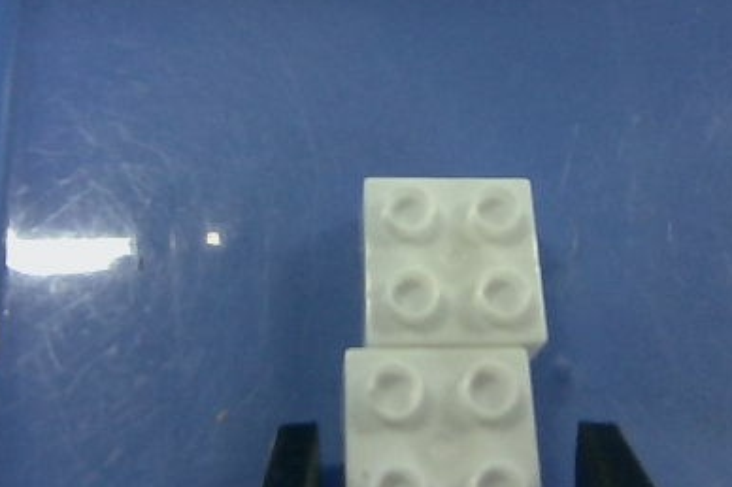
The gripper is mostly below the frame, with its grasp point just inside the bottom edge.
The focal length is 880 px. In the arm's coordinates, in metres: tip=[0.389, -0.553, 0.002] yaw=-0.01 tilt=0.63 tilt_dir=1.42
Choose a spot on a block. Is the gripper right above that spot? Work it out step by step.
Block: at (440, 418)
Where the gripper would land: (447, 474)
Offset right in the picture ≈ -0.004 m
Offset up in the picture ≈ 0.006 m
Picture right, in the arm's axes = (cos(yaw), sin(yaw)) = (cos(-0.01), sin(-0.01)) = (1.000, -0.010)
Picture up, in the arm's axes = (-sin(yaw), cos(yaw)) = (0.010, 1.000)
Move = offset right × picture right + offset up × picture up = -0.004 × (1.000, -0.010) + 0.006 × (0.010, 1.000) = (-0.004, 0.006) m
Goal = tip + move = (0.389, -0.553) + (-0.004, 0.006) = (0.385, -0.547) m
Length of the move = √((-0.004)² + 0.006²) = 0.007 m
Lined up (within 0.02 m)? 0.007 < 0.02, so yes
